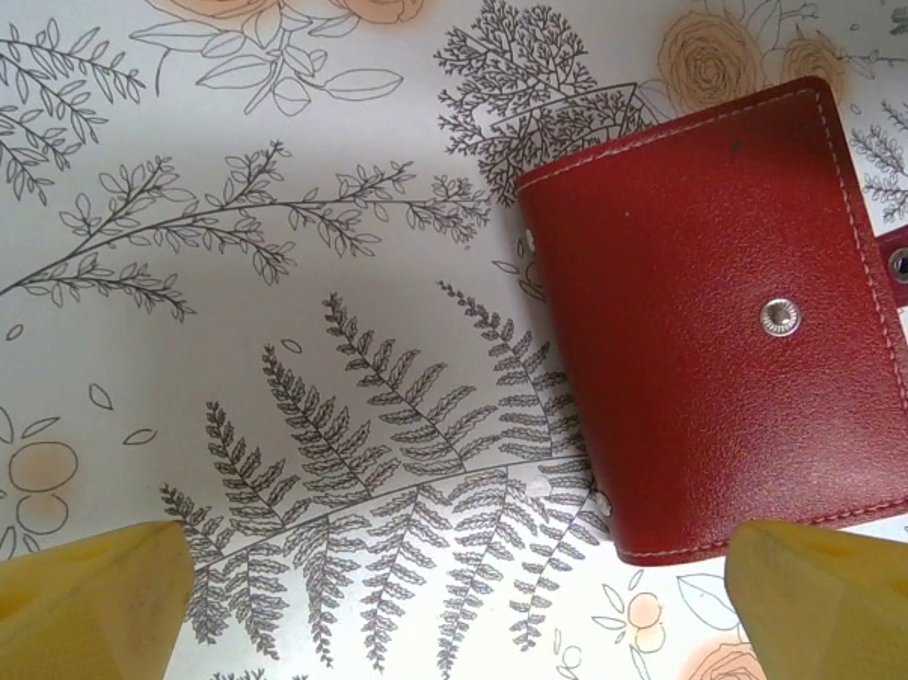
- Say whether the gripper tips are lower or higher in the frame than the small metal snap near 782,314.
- lower
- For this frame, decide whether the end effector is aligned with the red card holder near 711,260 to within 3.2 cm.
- nope
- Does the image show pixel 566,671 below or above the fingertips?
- below
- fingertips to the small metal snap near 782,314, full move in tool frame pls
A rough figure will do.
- 7 cm right, 2 cm up, 6 cm forward
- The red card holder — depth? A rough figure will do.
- 14 cm
